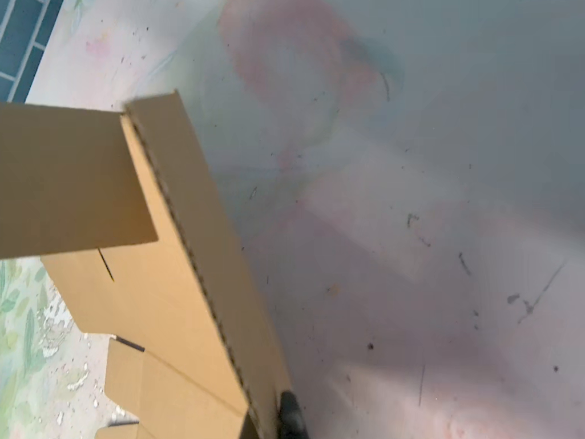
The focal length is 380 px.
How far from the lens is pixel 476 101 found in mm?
190

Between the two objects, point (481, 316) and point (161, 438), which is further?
point (161, 438)

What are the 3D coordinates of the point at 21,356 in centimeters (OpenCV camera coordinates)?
(-31.3, 14.6, 43.2)

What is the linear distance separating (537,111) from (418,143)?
52 mm

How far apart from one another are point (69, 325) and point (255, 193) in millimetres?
259

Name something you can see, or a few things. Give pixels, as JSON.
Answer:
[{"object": "paper box", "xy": [173, 297]}]

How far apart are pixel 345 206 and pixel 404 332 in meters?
0.07

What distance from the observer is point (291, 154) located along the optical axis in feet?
0.82

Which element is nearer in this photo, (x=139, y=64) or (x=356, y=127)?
(x=356, y=127)

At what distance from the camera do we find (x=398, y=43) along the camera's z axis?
0.711 ft

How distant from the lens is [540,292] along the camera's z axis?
167 millimetres

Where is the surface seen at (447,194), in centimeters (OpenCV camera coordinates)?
(7.4, -1.2, 19.2)

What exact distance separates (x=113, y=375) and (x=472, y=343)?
0.28m

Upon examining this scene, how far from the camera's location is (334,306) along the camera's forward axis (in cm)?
21.7

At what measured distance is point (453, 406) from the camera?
0.588 ft

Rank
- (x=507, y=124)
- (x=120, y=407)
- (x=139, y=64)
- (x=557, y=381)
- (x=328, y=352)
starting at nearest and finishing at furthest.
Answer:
(x=557, y=381) < (x=507, y=124) < (x=328, y=352) < (x=120, y=407) < (x=139, y=64)

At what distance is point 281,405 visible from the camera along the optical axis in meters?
0.09

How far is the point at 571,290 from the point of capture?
0.530 feet
